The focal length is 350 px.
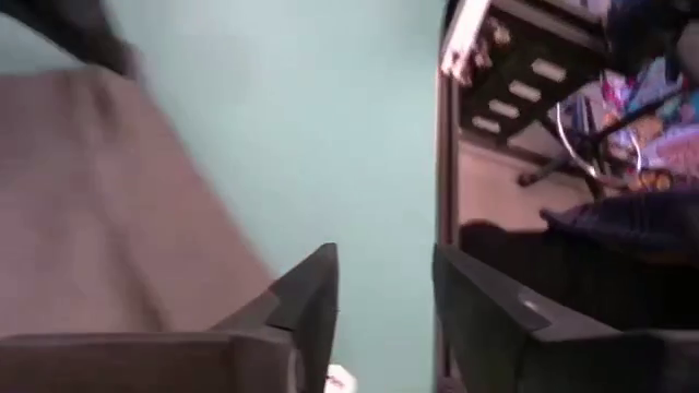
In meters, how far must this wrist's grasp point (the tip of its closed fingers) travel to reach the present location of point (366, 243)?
0.131

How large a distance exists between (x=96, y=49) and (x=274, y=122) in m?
0.110

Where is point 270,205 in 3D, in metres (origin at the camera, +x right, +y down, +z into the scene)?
(-0.053, 0.003, 0.228)

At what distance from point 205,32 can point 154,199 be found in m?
0.132

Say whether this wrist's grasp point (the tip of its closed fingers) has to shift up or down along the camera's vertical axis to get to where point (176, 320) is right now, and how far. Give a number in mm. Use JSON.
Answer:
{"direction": "down", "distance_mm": 45}

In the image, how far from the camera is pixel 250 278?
208 mm

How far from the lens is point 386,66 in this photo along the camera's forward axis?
0.301m

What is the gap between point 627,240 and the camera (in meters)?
0.541

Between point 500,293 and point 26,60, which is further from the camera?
point 26,60

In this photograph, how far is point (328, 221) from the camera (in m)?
0.237

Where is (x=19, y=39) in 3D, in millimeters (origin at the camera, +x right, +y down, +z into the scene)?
(-203, -98, 213)

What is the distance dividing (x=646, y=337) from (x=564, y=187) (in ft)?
4.307

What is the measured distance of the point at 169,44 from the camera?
0.243 metres

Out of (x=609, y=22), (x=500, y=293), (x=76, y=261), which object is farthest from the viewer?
(x=609, y=22)

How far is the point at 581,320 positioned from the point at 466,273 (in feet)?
0.083

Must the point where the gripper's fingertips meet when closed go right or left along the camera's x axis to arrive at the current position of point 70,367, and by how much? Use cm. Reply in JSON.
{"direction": "left", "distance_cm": 3.9}

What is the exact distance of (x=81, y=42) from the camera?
0.190m

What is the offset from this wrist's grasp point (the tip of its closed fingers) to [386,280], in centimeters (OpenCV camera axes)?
(1.2, 3.4, 12.6)

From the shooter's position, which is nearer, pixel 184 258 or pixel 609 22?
pixel 184 258

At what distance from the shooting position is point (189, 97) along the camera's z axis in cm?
23.5

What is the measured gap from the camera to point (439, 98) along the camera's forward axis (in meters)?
0.308

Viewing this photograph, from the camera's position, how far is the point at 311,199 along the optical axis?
0.239 m

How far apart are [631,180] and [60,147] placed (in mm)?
1538

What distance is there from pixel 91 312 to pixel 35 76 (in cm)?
14.5

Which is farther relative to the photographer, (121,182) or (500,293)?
(121,182)

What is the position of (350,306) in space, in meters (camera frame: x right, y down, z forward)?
(-0.002, 0.066, 0.221)

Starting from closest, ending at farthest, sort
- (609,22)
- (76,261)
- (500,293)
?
(500,293), (76,261), (609,22)
